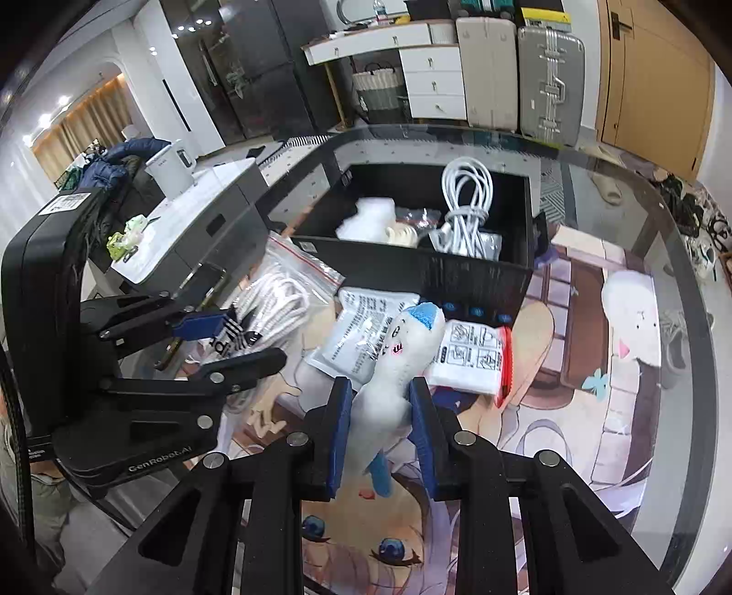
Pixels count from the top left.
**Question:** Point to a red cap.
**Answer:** This image doesn't seem to have a red cap in it.

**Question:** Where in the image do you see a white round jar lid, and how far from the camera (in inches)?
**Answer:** I'd need a view that shows the white round jar lid, and this one doesn't.

